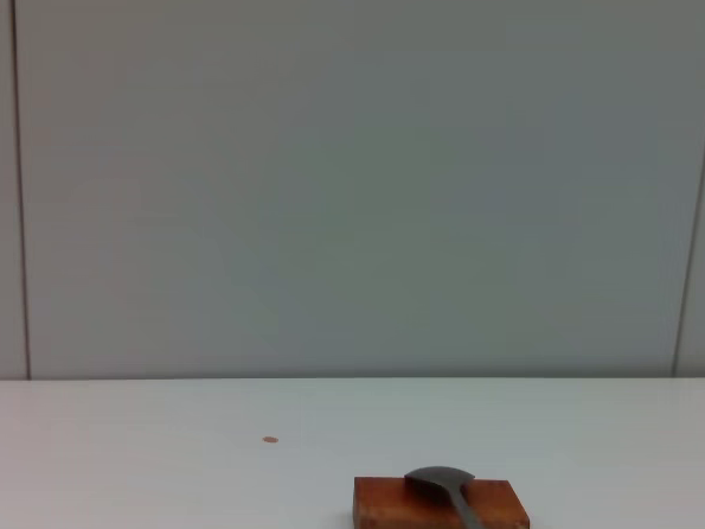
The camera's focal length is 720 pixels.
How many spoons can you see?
You can see one spoon.
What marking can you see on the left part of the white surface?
A small brown spot
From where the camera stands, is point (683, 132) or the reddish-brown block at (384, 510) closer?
the reddish-brown block at (384, 510)
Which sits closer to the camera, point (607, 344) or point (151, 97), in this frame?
point (151, 97)
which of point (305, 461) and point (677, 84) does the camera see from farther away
point (677, 84)
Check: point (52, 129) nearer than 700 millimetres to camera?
yes
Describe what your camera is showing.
A dark grey spoon rests on a reddish-brown block on a white surface, with plain grey panels behind it.
